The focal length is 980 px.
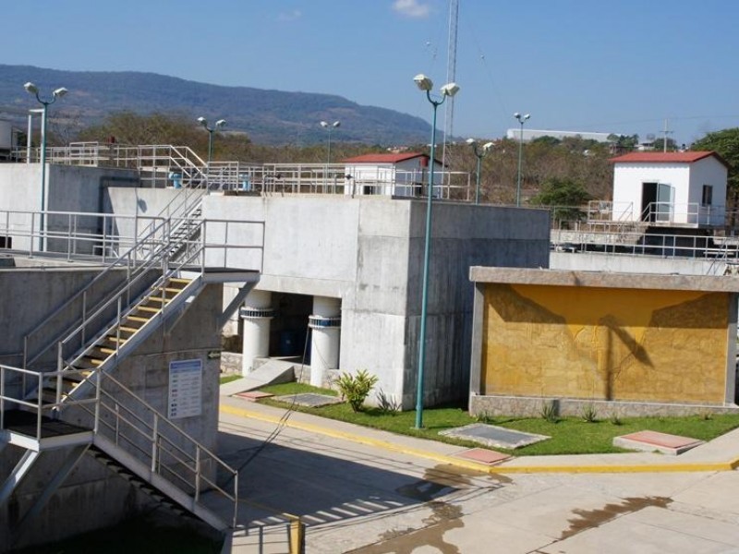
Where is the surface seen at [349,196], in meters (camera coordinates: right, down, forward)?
(-0.54, -2.19, 26.67)

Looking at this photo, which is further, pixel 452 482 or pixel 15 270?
pixel 452 482

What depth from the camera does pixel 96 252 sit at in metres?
34.3

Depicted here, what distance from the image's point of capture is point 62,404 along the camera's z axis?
12.3m

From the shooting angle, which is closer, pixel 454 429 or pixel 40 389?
pixel 40 389

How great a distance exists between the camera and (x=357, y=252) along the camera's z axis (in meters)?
25.7

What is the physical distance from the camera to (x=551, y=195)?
64188 millimetres

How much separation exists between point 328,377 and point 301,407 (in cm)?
245

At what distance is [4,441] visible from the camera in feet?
40.6

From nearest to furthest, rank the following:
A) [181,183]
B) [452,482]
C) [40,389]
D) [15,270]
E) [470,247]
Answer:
[40,389], [15,270], [452,482], [470,247], [181,183]

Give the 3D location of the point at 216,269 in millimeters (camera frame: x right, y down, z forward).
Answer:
(-2505, -129, 16109)

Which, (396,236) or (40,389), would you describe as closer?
(40,389)

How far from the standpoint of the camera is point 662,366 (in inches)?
938

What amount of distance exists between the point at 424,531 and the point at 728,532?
4854 millimetres

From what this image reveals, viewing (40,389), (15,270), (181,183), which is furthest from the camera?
(181,183)

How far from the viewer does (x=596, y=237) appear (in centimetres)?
4578

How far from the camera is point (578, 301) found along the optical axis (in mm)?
23828

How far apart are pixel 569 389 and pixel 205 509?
12.0m

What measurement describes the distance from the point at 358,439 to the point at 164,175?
20.3 meters

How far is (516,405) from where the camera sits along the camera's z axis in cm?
2375

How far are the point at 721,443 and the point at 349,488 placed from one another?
28.4 ft

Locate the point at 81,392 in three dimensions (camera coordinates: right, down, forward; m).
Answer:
(-4.02, 1.62, 13.73)

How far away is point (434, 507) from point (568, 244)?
97.7 ft
